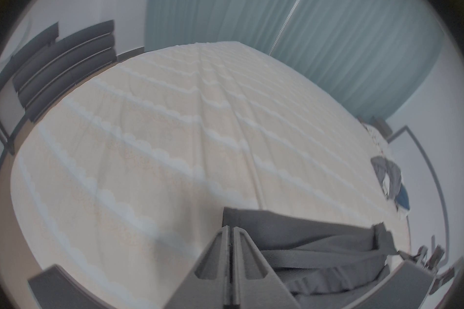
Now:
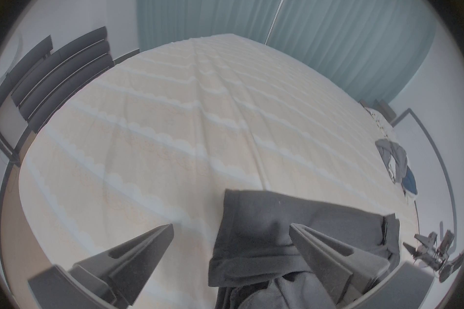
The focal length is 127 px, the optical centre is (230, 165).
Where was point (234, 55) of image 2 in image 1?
[238, 65]
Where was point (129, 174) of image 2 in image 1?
[123, 192]
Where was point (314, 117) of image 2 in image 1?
[314, 136]
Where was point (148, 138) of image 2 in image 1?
[143, 152]
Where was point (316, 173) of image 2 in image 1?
[312, 196]
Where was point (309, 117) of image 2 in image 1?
[309, 136]
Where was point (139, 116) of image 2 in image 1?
[135, 126]
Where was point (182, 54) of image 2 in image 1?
[186, 60]
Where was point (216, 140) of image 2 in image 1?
[215, 160]
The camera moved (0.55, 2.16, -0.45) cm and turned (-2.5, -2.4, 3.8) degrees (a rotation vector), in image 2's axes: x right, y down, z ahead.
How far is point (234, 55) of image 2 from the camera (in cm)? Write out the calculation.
Same point in image 1: (238, 65)
Lens distortion: too large to triangulate
Depth ≈ 38.7 cm
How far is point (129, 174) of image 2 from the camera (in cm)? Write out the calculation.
Same point in image 1: (123, 192)
Lens distortion: too large to triangulate
Depth ≈ 12.3 cm
